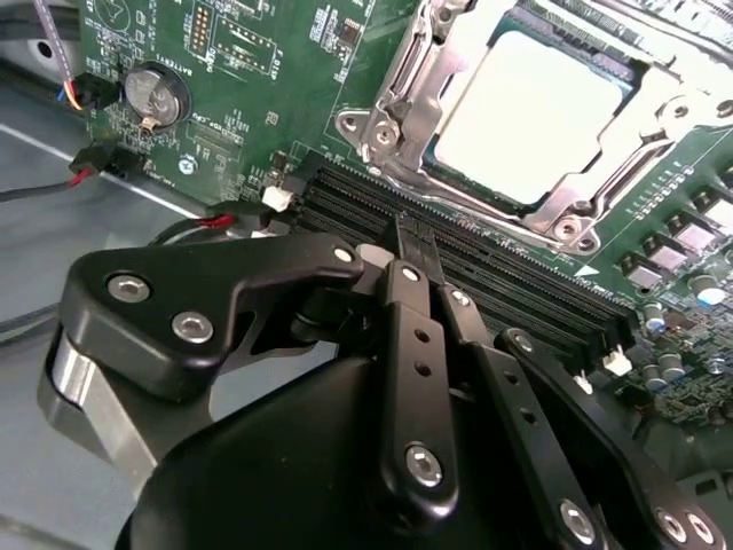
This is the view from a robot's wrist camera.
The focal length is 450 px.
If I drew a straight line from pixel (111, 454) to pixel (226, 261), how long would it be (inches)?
Approximately 1.5 inches.
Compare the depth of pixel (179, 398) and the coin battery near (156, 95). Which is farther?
The coin battery near (156, 95).
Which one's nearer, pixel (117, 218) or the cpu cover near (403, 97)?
The cpu cover near (403, 97).
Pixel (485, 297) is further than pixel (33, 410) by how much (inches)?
Approximately 2.6 inches.
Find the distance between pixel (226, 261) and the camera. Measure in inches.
Approximately 3.6 inches.
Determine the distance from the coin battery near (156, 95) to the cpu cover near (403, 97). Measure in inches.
Approximately 3.4 inches.
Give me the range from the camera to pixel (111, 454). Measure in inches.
Approximately 2.7 inches.
